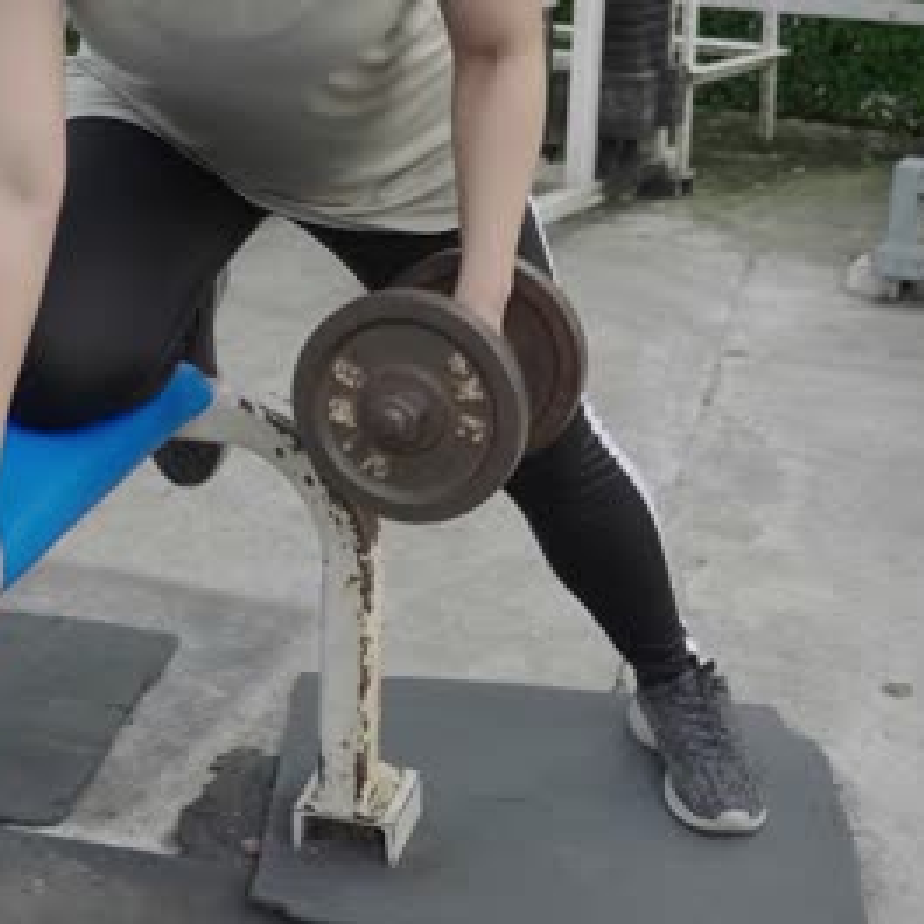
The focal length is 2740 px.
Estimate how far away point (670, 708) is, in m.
2.853
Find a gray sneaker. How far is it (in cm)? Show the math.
Location: (698, 750)
Endpoints: (666, 684), (736, 831)
Apparent size = √((736 - 666)² + (831 - 684)²) = 163 px
Actual size ≈ 16.9 cm
Distance from the camera = focal length × actual size / apparent size = 2740 × 16.9 / 163 = 284.1 cm
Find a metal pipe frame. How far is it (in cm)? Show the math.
Location: (341, 642)
Endpoints: (278, 411), (390, 862)
Apparent size = √((390 - 278)² + (862 - 411)²) = 465 px
Actual size ≈ 45.9 cm
Distance from the camera = focal length × actual size / apparent size = 2740 × 45.9 / 465 = 270.5 cm
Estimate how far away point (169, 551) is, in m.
3.545
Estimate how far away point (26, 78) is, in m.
2.256
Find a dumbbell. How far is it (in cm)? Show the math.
Location: (435, 390)
Endpoints: (306, 446), (582, 334)
Apparent size = √((582 - 306)² + (446 - 334)²) = 298 px
Actual size ≈ 25.9 cm
Distance from the camera = focal length × actual size / apparent size = 2740 × 25.9 / 298 = 238.1 cm
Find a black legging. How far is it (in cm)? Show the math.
Location: (176, 267)
Endpoints: (64, 218), (687, 638)
Apparent size = √((687 - 64)² + (638 - 218)²) = 751 px
Actual size ≈ 71.3 cm
Distance from the camera = focal length × actual size / apparent size = 2740 × 71.3 / 751 = 260.1 cm
